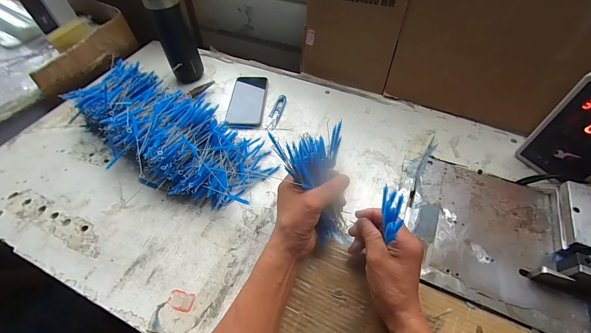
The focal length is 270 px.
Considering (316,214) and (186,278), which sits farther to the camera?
(186,278)

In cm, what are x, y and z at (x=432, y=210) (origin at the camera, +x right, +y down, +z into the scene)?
(22.3, 7.1, 44.6)

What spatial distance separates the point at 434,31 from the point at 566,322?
51.6 centimetres

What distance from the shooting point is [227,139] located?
0.512 metres

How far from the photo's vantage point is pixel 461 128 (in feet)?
1.872

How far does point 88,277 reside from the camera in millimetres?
404

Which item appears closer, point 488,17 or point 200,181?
point 200,181

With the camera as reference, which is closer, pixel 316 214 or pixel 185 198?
pixel 316 214

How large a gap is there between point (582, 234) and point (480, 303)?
17.1cm

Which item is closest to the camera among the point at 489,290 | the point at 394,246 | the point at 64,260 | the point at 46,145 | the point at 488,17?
the point at 394,246

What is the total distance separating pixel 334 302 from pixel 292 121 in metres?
0.369

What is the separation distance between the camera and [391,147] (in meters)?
0.545

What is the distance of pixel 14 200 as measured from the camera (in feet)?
1.610

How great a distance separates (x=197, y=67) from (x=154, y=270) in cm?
48.6

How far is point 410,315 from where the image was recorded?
0.303 m

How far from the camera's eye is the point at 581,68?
18.54 inches

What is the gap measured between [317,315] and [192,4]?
858mm

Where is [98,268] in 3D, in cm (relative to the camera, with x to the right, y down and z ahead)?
(-29.7, 15.3, 41.3)

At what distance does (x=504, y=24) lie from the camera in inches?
19.54

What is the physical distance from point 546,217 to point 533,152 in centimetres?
12.3

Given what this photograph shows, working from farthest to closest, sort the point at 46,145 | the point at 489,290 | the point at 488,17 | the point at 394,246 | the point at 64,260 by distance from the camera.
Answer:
the point at 46,145 → the point at 488,17 → the point at 64,260 → the point at 489,290 → the point at 394,246

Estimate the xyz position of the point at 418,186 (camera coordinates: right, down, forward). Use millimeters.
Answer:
(213, 35, 475)

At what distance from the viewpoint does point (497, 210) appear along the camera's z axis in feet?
1.457
